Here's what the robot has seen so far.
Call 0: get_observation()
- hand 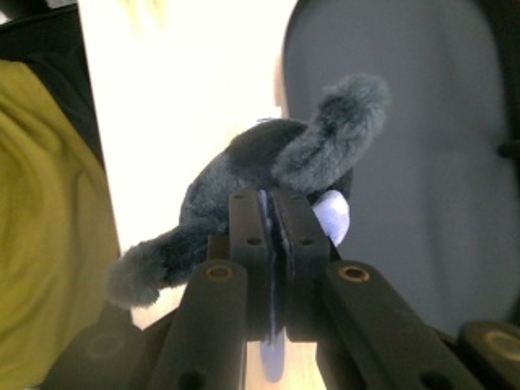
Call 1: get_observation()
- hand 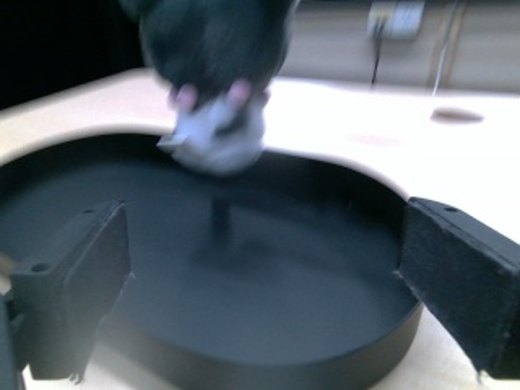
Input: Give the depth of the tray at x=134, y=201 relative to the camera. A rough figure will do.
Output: 25 centimeters
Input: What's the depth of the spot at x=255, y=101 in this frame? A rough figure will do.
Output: 19 centimeters
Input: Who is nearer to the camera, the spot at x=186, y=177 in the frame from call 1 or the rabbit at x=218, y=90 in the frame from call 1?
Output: the rabbit at x=218, y=90 in the frame from call 1
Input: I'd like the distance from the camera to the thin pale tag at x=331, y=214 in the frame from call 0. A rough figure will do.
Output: 11 centimeters
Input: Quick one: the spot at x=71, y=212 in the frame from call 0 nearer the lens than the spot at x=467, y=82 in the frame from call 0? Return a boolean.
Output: false
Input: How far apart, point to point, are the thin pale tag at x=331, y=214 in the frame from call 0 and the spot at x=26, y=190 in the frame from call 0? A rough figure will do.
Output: 32 centimeters
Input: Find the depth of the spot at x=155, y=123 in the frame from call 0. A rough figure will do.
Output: 27 centimeters
